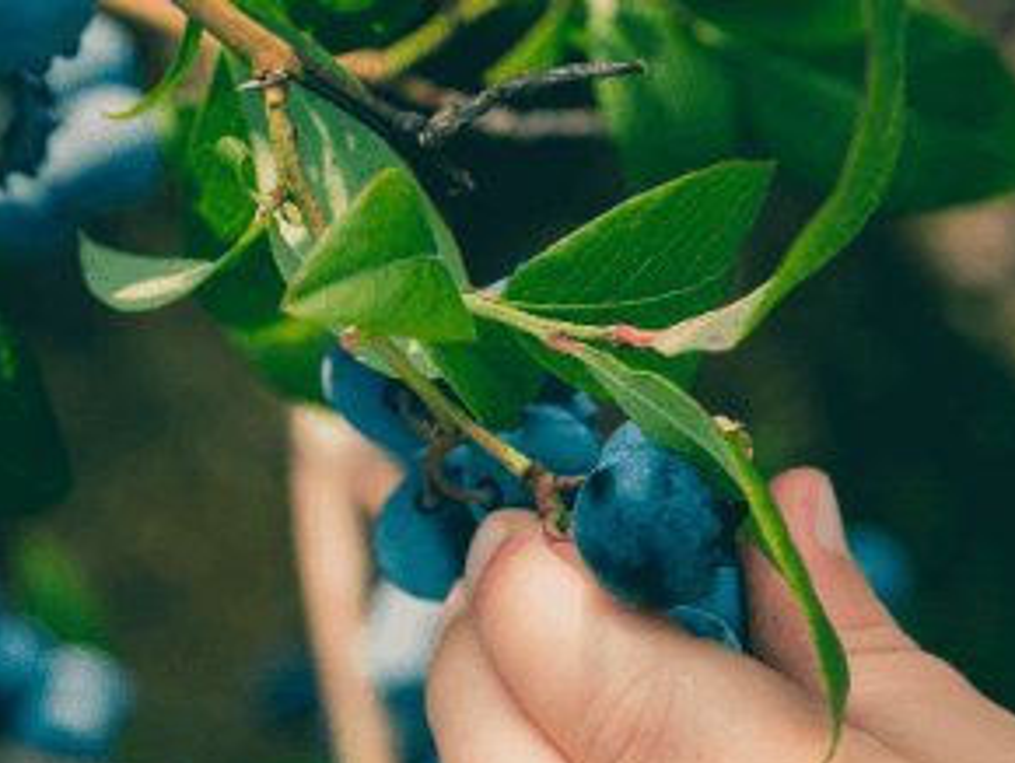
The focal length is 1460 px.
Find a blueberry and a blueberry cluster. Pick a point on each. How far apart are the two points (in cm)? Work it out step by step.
Blueberry: at (649, 526), depth: about 12.8 cm
Blueberry cluster: at (610, 505), depth: about 13.1 cm
Offset across the image: about 0.4 cm
Depth offset = 13.1 - 12.8 = 0.3 cm
Straight-line distance = sqrt(offset across the image^2 + depth offset^2) = sqrt(0.4^2 + 0.3^2) = 0.5 cm
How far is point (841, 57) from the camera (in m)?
0.209
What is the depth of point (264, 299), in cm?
17.2
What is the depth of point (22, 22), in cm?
16.1
